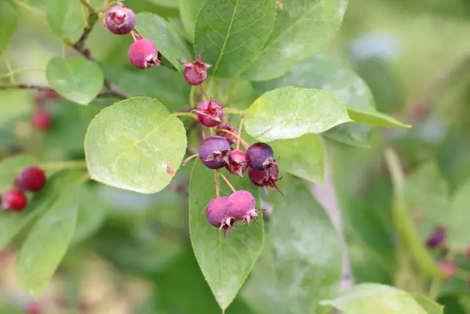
Estimate the distance from the camera to the green leaf at [211, 241]. Give it in m.

About 0.284 m.

Now determine: the spot at [6, 9] or the ripe serviceberry fruit at [219, 215], which is farther from the camera?

The spot at [6, 9].

Check: the spot at [312, 210] nearer than 0.2 m to camera? True or false?

False.

What distance separates the pink berry at [143, 54] from the ripe serviceberry fruit at [219, 215], in m?

About 0.056 m.

Please report the distance between the lens and the pink berry at [143, 54]. Give it in m.

About 0.269 m.

please estimate depth for the spot at [158, 81]
Give it in m.

About 0.371 m.

Tell me the distance from the viewpoint to the spot at [211, 3]. Give it in m.

About 0.280 m.

